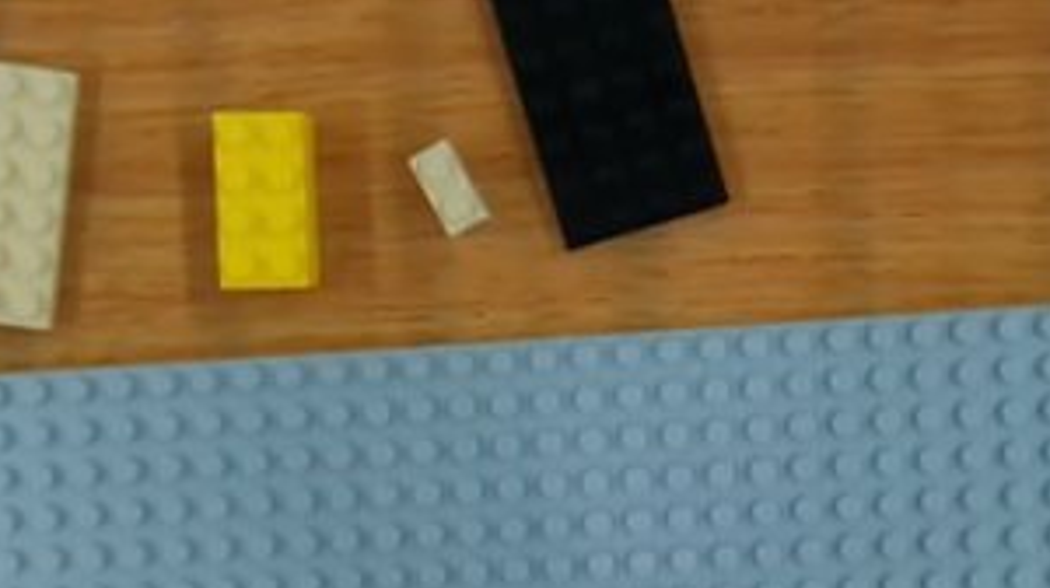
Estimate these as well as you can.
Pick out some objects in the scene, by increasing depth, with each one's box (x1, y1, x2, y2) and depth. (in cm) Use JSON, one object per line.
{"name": "yellow lego brick", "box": [214, 112, 318, 290], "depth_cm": 28.9}
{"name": "small beige lego brick", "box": [410, 140, 490, 238], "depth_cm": 29.0}

